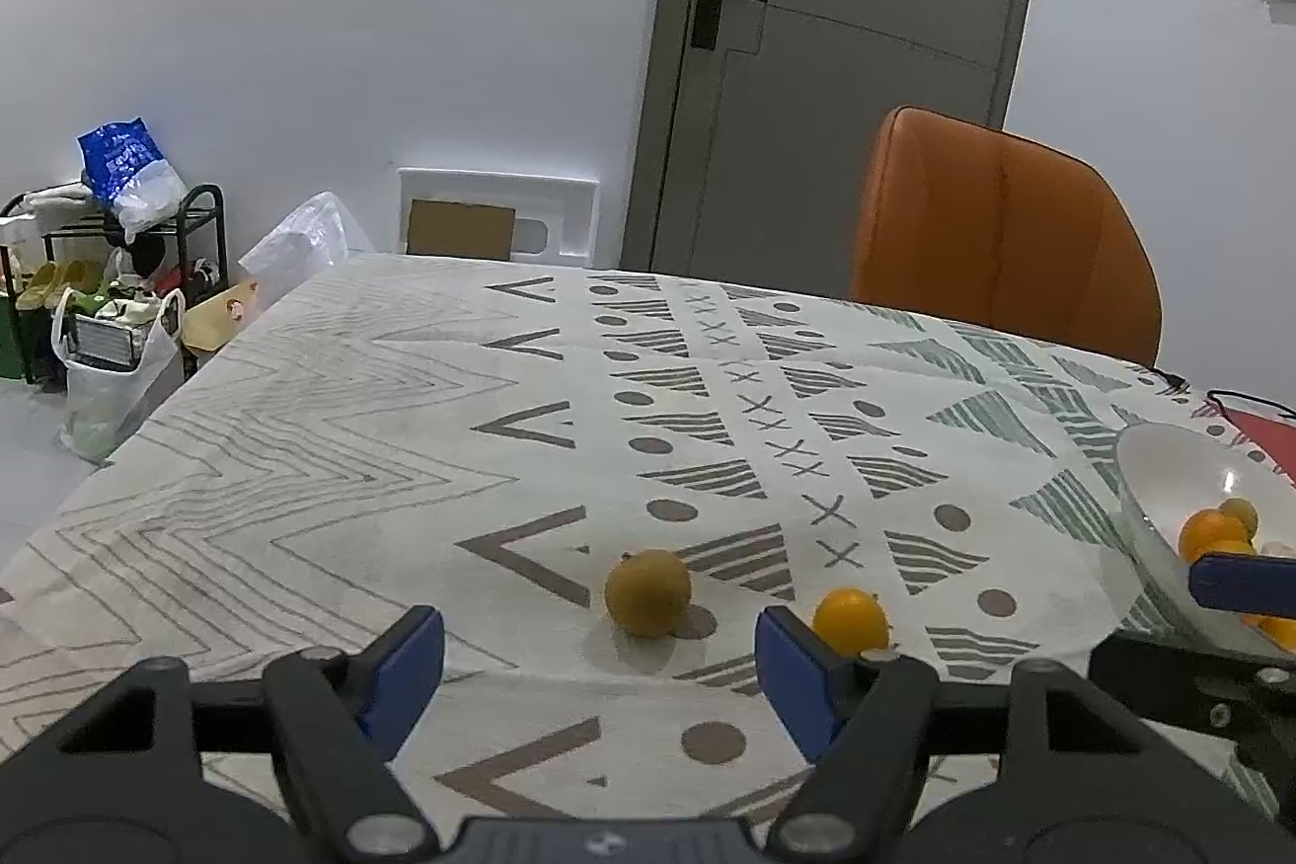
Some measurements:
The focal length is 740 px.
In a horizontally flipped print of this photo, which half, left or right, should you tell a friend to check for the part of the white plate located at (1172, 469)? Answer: Left.
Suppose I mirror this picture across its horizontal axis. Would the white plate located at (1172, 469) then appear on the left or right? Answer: Right.
